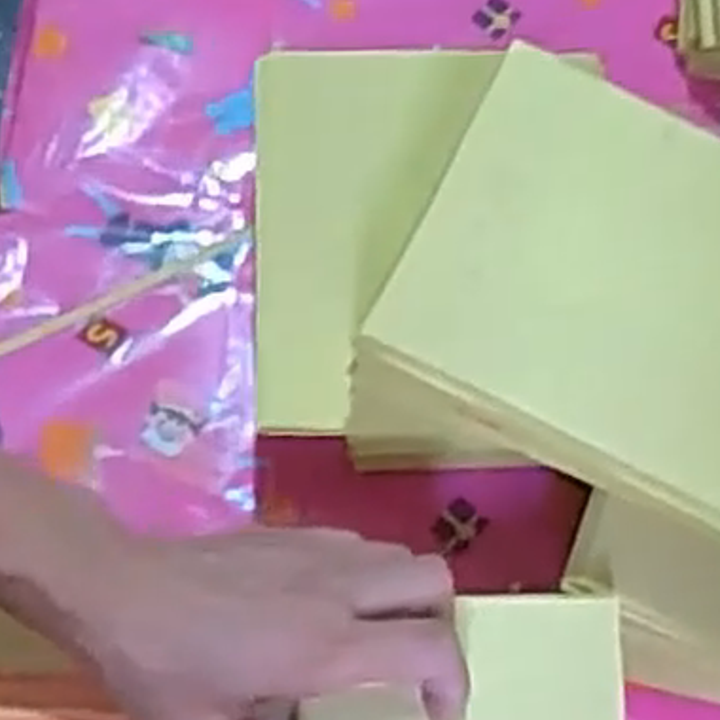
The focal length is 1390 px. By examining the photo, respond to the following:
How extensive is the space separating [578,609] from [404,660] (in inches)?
2.89

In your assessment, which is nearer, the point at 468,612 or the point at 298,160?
the point at 468,612

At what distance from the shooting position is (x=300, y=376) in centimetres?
59.2

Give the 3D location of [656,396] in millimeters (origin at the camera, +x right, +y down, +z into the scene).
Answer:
(100, 12, 472)

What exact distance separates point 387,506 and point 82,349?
14.9 cm

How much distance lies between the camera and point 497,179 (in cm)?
47.4

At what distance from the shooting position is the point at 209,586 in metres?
0.465

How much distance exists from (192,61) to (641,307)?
0.917 feet

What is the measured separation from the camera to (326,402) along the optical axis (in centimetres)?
59.1

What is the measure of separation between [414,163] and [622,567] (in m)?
0.182

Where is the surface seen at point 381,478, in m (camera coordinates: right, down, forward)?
(0.009, 0.051, 0.599)

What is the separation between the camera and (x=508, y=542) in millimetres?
594

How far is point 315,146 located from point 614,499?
18.7 centimetres

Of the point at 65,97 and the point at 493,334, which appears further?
the point at 65,97

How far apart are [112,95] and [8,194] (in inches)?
2.66

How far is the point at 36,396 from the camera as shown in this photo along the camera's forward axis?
1.960 ft

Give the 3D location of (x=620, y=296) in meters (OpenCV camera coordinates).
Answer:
(0.088, -0.022, 0.471)

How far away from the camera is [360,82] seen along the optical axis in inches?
22.54

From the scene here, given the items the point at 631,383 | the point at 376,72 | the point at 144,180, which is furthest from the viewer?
the point at 144,180

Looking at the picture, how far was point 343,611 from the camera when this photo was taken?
47.3 centimetres

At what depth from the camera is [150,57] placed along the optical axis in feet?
2.136

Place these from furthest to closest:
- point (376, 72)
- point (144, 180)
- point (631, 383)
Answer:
point (144, 180) > point (376, 72) > point (631, 383)

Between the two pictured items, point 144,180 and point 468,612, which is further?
point 144,180
